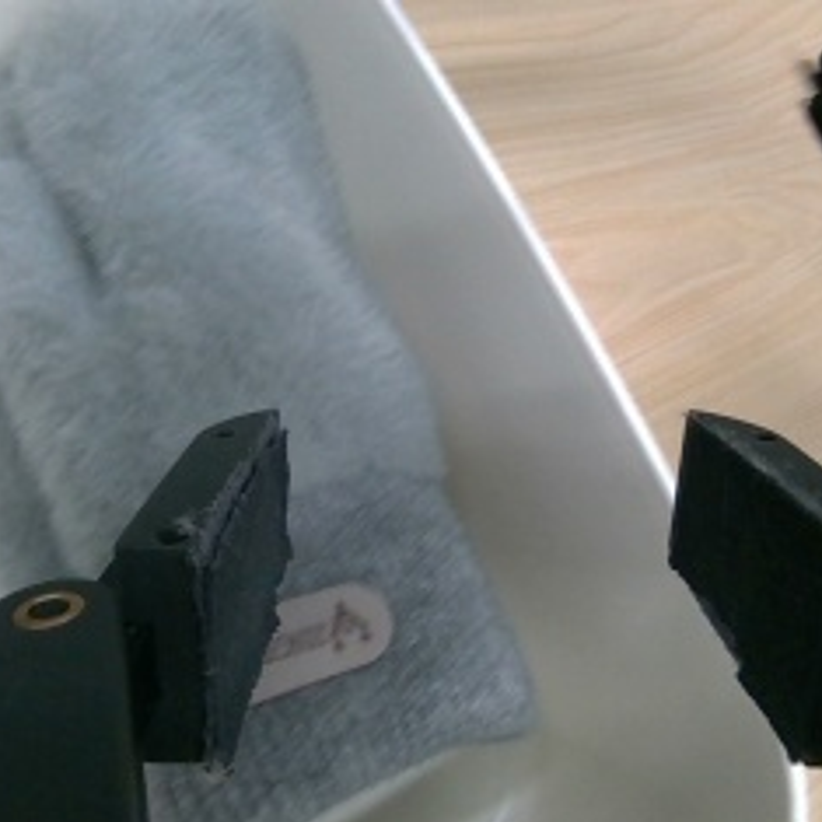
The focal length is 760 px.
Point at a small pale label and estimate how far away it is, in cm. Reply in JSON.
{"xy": [330, 638], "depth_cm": 14.3}
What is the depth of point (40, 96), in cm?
18.9
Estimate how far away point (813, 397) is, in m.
0.316
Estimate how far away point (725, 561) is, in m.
0.090
